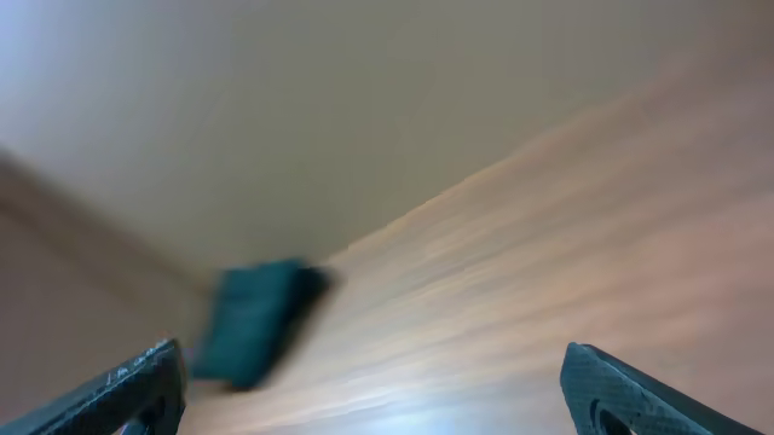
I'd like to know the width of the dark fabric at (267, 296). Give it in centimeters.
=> ~22.5 cm.
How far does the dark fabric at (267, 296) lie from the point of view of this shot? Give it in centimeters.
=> ~67.1 cm.
